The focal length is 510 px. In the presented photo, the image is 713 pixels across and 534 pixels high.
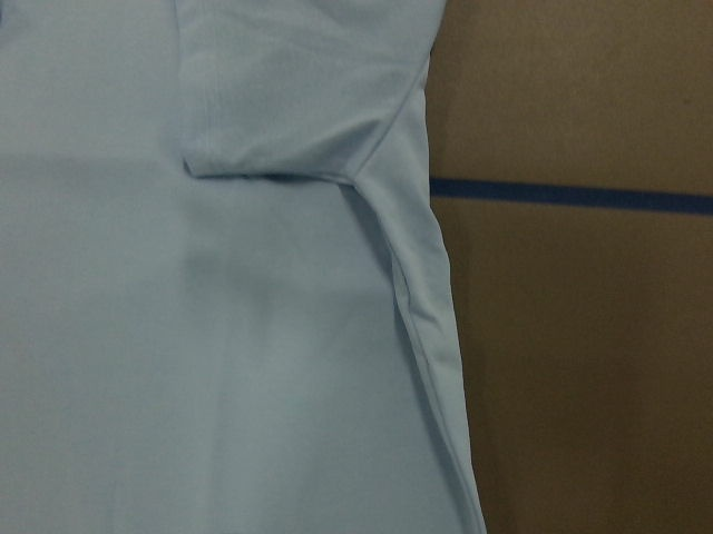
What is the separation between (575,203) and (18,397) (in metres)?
0.31

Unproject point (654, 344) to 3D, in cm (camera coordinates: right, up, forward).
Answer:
(13.9, -3.7, 24.0)

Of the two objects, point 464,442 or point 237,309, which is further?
point 237,309

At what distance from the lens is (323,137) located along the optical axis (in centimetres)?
26.4

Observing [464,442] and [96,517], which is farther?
[96,517]

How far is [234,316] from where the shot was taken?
0.871 ft

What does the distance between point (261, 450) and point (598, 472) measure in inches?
6.34

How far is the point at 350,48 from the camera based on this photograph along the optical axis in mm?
271

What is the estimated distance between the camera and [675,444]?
0.771 ft

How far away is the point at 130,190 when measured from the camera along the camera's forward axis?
279 millimetres

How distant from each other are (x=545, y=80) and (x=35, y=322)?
0.30m

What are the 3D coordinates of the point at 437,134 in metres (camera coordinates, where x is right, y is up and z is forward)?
(0.041, 0.067, 0.264)

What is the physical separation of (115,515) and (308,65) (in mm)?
254

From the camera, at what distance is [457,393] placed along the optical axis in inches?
9.76

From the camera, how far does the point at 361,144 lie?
0.26 m

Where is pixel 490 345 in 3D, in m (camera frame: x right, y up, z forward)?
(0.064, -0.039, 0.250)

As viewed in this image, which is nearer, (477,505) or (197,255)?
(477,505)

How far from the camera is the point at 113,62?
0.29 metres

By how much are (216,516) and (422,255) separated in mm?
166

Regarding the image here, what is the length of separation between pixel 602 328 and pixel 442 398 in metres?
0.08

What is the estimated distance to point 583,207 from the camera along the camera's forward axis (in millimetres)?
250
